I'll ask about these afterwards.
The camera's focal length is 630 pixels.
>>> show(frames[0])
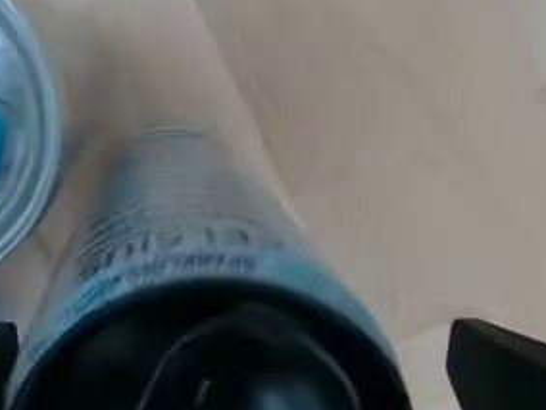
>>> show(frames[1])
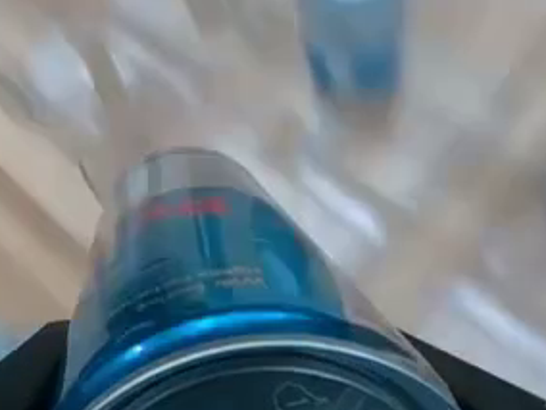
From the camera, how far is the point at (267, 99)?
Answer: 18.6 inches
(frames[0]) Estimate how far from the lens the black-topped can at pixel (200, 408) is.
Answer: 3.1 inches
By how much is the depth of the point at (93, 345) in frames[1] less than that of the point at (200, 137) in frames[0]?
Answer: 6.0 inches
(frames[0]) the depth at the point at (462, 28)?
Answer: 9.1 inches
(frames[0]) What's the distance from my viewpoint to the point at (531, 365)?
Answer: 3.7 inches
